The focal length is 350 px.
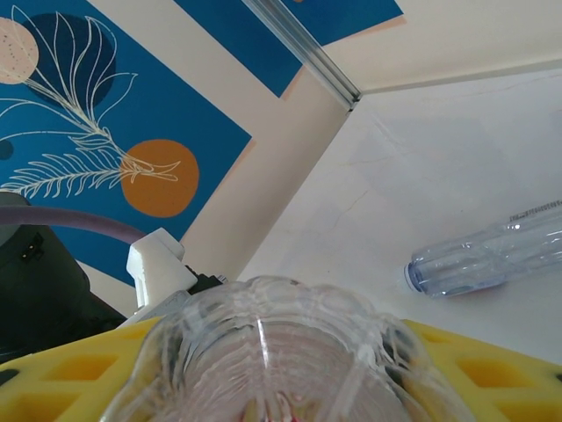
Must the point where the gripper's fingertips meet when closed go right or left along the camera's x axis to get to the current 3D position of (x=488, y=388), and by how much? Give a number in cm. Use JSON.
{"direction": "right", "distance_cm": 3.6}

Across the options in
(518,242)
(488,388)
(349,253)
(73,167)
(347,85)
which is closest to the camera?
(488,388)

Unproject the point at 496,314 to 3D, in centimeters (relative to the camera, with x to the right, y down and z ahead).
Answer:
(20.7, 9.8, 32.5)

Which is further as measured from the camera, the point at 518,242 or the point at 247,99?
the point at 247,99

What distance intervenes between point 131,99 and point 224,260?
38.5 cm

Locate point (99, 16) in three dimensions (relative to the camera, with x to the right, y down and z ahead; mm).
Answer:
(-315, -342, 600)

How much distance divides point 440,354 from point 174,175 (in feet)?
2.268

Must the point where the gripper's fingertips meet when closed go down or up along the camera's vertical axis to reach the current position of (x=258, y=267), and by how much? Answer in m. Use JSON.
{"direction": "down", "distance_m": 0.080}

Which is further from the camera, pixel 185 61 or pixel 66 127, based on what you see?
pixel 185 61

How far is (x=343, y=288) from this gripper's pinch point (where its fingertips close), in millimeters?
413

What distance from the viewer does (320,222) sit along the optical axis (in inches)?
24.43

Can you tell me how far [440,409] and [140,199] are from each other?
2.286ft

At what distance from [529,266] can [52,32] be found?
0.756m

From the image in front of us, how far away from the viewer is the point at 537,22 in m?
0.424

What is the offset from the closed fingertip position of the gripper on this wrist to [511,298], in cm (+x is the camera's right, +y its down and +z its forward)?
(21.8, 4.9, 22.9)

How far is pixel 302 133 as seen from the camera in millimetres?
815

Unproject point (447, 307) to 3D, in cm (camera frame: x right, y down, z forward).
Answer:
(17.8, 10.2, 36.4)

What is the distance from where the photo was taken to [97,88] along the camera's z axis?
2.028ft

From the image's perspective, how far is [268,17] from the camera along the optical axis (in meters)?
0.717

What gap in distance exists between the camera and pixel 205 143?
723 millimetres

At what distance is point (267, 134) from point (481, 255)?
0.551 m

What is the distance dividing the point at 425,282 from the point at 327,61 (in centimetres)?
59.2

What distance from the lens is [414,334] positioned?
80mm

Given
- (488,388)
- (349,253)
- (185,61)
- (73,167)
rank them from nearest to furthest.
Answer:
(488,388), (349,253), (73,167), (185,61)

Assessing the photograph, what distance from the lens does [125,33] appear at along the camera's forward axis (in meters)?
0.622

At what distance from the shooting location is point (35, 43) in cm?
56.8

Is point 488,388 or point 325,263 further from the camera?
point 325,263
